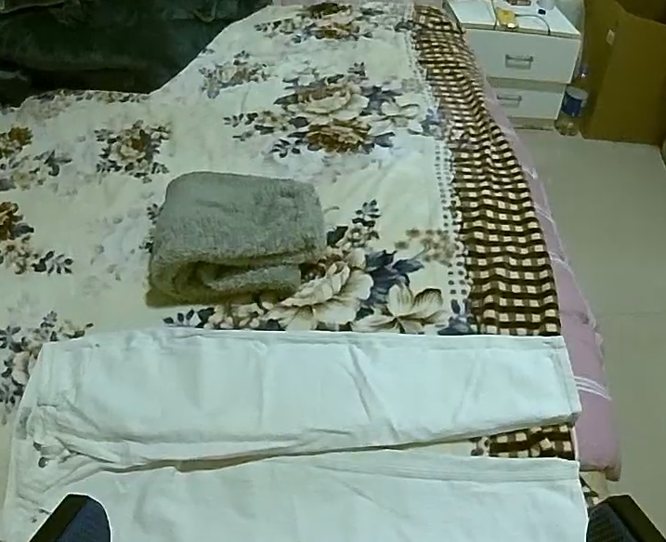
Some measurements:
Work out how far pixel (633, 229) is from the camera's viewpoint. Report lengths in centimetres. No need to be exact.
162 cm
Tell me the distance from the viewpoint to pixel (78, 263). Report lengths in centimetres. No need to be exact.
95 cm
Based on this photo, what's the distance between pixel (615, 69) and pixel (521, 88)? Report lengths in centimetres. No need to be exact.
34 cm
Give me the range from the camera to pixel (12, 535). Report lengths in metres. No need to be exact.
0.64 m
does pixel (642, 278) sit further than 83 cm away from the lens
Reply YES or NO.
YES
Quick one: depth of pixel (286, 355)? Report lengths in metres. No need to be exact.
0.83 m
